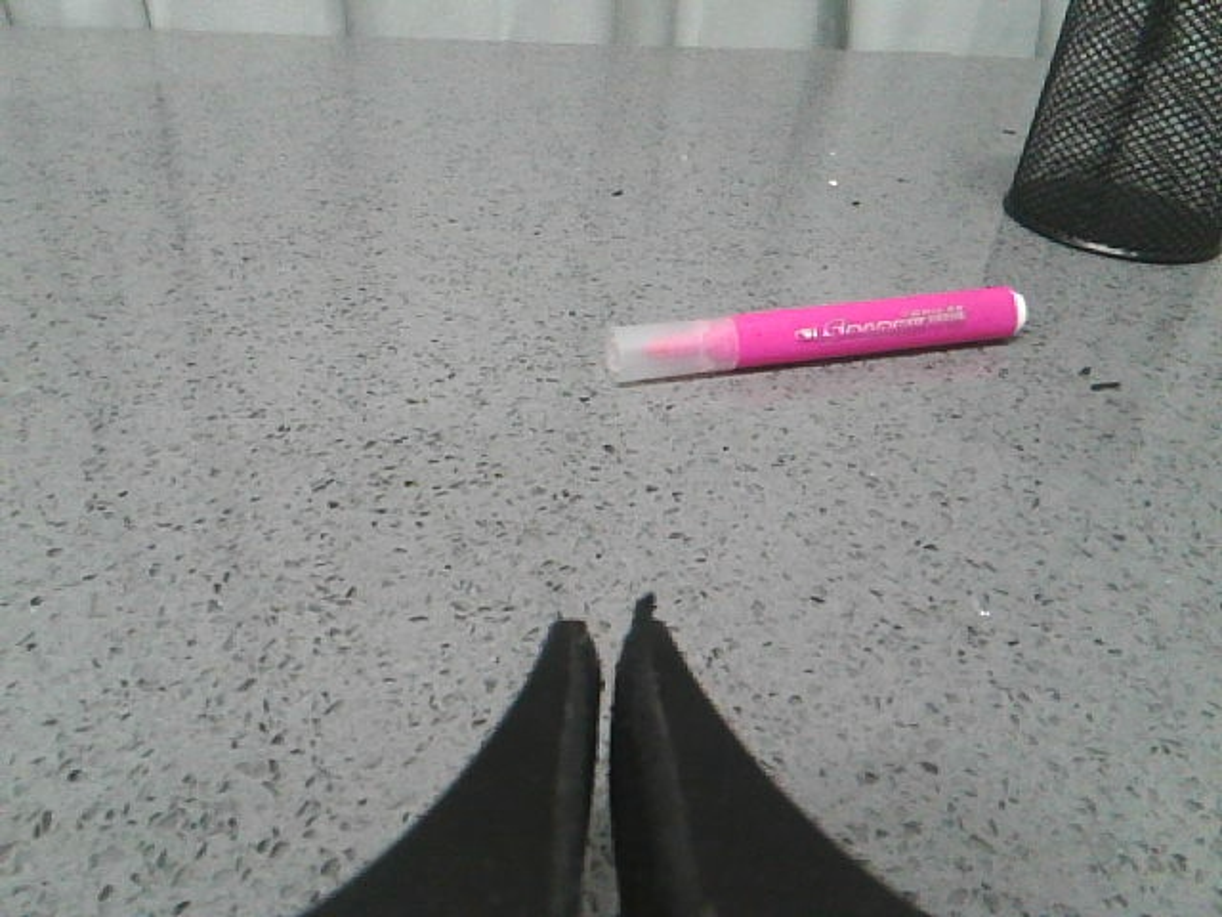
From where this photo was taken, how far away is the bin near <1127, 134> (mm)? 333 millimeters
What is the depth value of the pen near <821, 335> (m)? 0.267 meters
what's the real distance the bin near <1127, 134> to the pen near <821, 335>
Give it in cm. 15.7 centimeters
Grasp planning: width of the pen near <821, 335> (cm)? 1.6 centimeters
